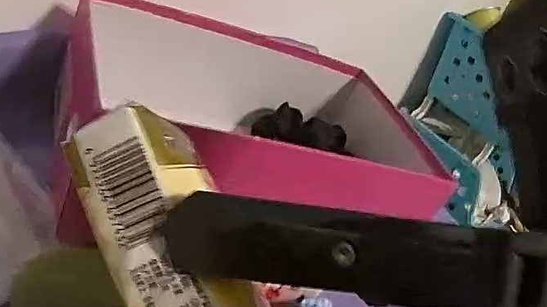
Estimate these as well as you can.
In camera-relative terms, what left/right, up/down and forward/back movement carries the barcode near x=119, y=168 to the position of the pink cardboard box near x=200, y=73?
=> Right by 17 mm, up by 99 mm and forward by 318 mm
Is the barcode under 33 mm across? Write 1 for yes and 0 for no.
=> 1
